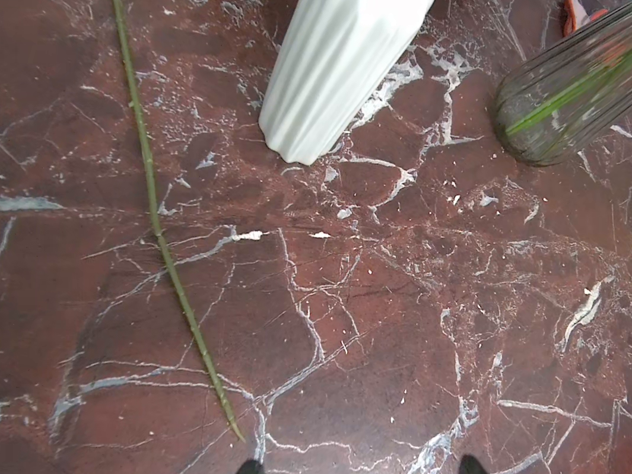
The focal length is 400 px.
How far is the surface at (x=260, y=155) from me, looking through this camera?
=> Somewhere near 12.1 inches.
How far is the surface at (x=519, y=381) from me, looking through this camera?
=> Somewhere near 13.1 inches.
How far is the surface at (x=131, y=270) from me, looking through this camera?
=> Somewhere near 10.1 inches.
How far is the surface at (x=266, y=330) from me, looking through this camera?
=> Somewhere near 10.7 inches.
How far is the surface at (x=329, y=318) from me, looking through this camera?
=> Somewhere near 11.4 inches.
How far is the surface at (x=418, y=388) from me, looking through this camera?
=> Somewhere near 11.8 inches.
